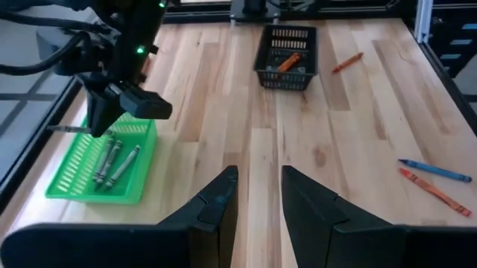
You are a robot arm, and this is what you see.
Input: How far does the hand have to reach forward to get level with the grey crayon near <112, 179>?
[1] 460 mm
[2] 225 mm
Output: [2] 225 mm
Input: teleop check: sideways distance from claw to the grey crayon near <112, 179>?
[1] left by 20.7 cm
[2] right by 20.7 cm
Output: [1] left by 20.7 cm
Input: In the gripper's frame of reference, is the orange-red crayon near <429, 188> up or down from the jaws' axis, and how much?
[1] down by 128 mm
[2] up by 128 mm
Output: [1] down by 128 mm
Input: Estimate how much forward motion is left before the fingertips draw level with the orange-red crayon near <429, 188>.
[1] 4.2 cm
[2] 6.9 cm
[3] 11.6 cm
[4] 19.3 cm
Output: [4] 19.3 cm
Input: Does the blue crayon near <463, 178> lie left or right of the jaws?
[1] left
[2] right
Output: [2] right
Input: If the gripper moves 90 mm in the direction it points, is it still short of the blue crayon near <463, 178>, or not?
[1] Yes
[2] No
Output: [1] Yes
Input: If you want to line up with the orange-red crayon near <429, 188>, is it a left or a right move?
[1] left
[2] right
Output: [2] right
